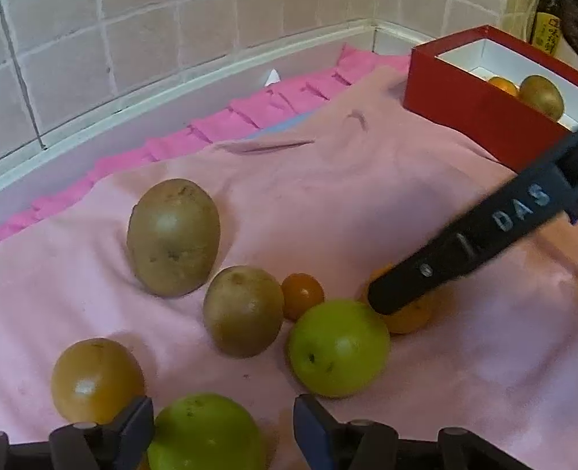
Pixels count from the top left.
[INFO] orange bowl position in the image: no orange bowl in this image
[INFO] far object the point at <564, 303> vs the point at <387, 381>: the point at <564, 303>
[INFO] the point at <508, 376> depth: 21.2cm
